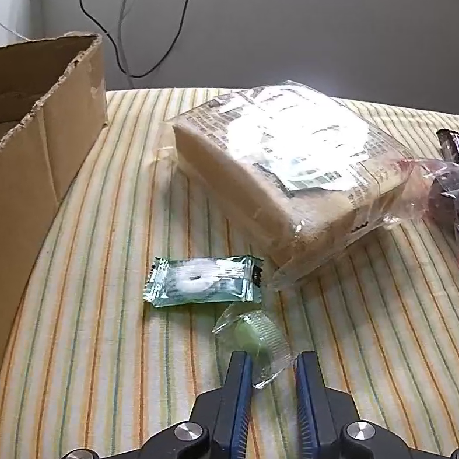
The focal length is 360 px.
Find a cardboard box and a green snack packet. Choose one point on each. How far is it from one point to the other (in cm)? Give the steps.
Cardboard box: at (10, 121), depth ≈ 20.0 cm
Green snack packet: at (205, 279), depth ≈ 14.0 cm
Difference in the image plane ≈ 20.8 cm
Depth difference = 20.0 - 14.0 = 6.0 cm
Distance = √(difference in the image plane² + depth difference²) = √(20.8² + 6.0²) = 21.6 cm
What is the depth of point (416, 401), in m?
0.126
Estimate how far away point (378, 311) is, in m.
0.153
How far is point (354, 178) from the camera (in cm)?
15.5
